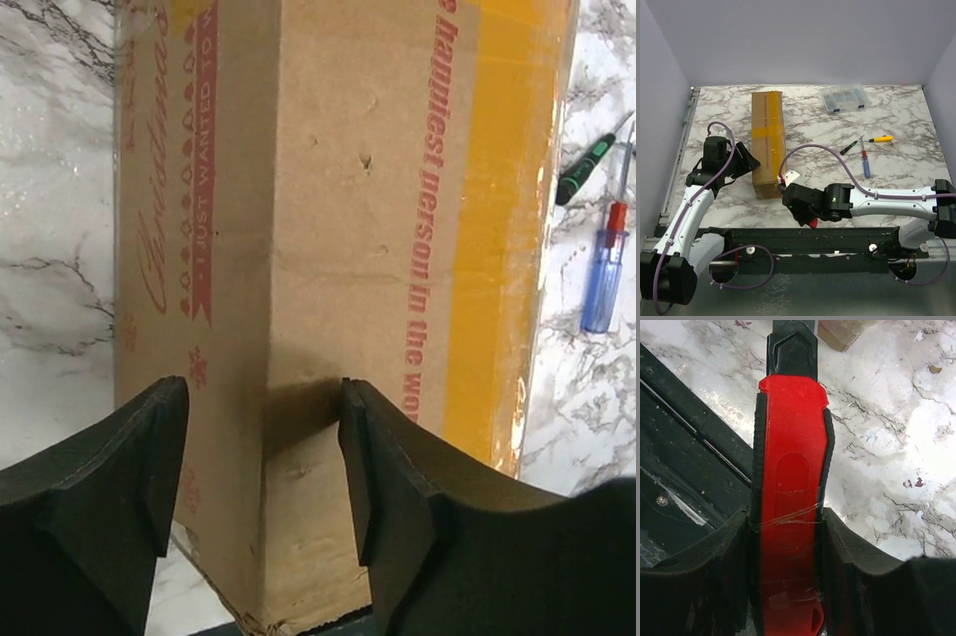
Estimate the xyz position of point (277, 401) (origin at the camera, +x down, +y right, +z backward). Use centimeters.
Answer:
(2.2, -1.1, -13.7)

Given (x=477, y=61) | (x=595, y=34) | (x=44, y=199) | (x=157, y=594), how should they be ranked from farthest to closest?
1. (x=595, y=34)
2. (x=157, y=594)
3. (x=44, y=199)
4. (x=477, y=61)

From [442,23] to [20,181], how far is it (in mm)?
176

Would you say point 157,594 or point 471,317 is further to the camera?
point 157,594

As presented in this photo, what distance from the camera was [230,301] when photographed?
147 millimetres

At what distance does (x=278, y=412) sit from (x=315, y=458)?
0.020 metres

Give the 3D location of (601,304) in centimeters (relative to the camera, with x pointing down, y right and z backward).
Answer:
(-1.3, 26.1, -49.4)

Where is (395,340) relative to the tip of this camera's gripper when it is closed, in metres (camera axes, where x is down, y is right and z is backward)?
(-0.014, 0.039, -0.011)

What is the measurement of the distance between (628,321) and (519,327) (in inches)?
17.60

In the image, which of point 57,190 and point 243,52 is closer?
point 243,52

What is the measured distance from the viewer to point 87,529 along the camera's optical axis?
7.3 cm

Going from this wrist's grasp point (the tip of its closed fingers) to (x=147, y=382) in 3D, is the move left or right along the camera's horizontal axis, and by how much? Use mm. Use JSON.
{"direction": "left", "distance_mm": 53}

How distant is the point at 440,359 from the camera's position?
0.173m

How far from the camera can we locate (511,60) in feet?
0.561

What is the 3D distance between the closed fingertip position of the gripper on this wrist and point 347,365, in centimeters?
2.5

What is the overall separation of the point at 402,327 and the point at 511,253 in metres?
0.056

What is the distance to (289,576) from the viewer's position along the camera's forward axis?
0.149 m

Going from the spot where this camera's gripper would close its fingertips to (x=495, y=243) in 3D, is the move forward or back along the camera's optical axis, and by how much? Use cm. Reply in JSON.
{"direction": "forward", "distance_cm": 3.1}

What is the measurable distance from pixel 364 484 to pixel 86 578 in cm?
5.8

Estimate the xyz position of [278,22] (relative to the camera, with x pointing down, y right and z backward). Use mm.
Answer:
(-70, -9, -123)

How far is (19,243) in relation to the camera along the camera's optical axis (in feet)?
0.709

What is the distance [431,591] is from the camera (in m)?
0.067

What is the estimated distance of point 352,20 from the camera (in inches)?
5.29

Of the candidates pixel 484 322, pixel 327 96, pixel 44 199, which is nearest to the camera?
pixel 327 96

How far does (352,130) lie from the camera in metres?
0.138

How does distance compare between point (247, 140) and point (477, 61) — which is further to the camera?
point (477, 61)

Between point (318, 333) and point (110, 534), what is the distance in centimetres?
7.5
